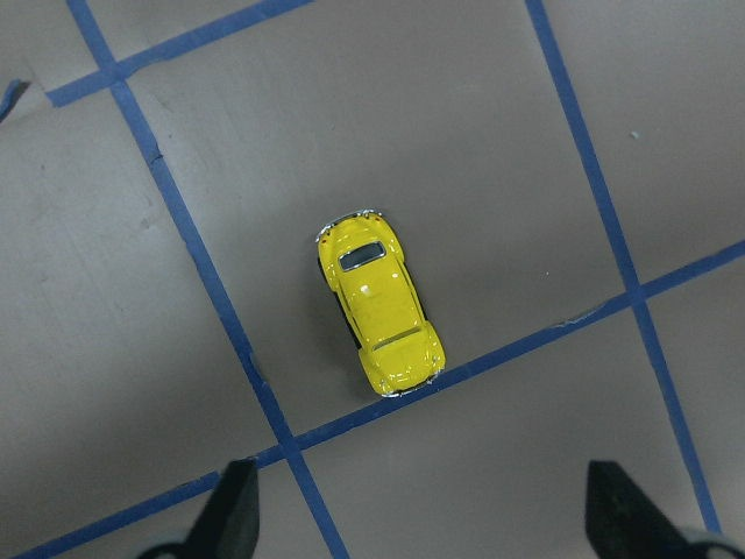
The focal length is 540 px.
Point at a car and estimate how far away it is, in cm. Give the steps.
Pixel: (361, 253)
Edge pixels: (343, 217), (416, 387)
Size in the image = √((416 - 343)² + (387 - 217)²) = 185 px
Actual size ≈ 10.9 cm
Distance = focal length · actual size / size in the image = 540 · 10.9 / 185 = 31.8 cm
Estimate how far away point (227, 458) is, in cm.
33.6
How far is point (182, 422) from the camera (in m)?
0.331
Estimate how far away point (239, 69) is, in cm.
30.8
